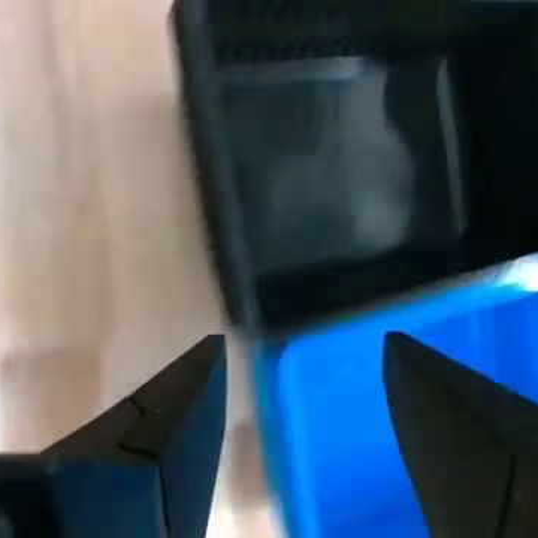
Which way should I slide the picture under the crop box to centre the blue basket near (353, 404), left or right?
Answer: left
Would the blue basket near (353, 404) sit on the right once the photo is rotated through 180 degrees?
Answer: no
